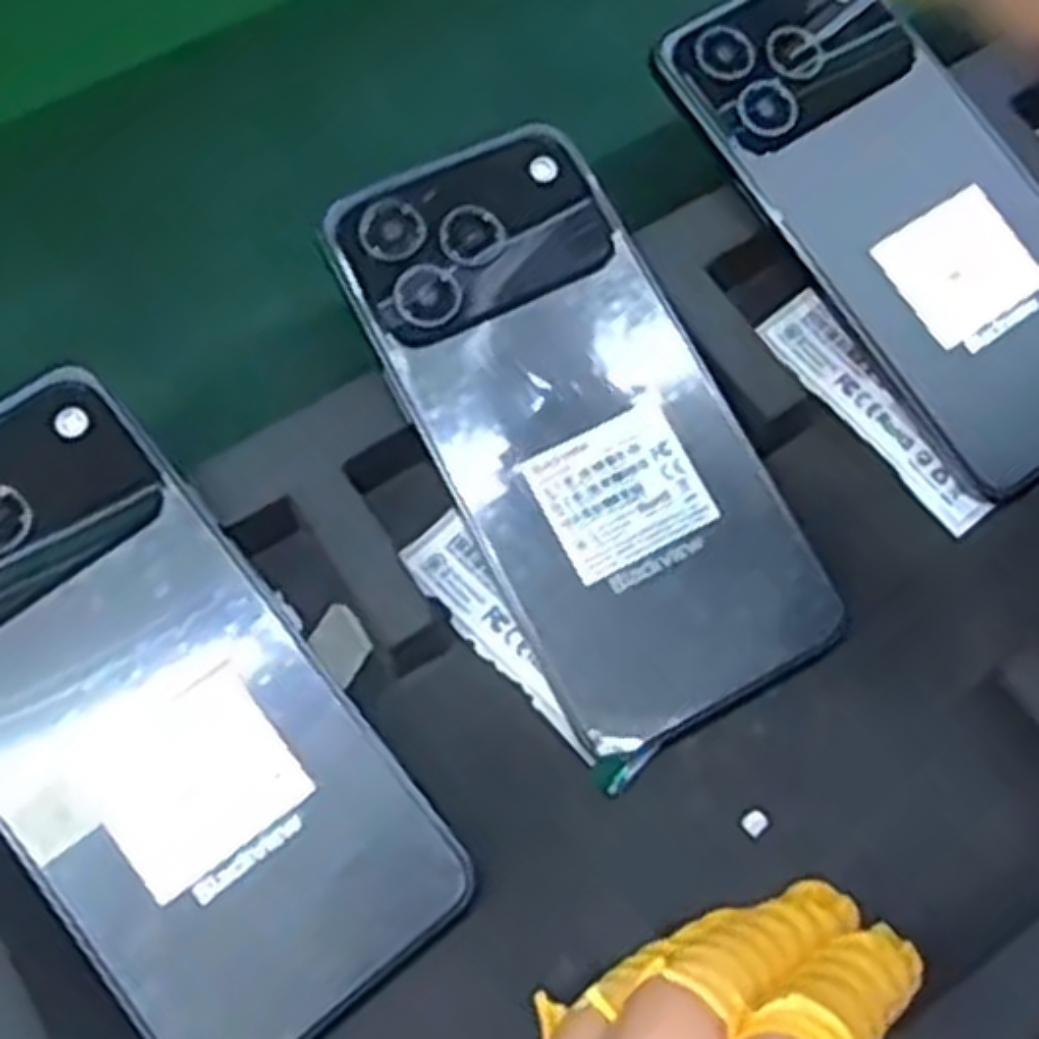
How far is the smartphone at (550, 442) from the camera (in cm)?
34.8
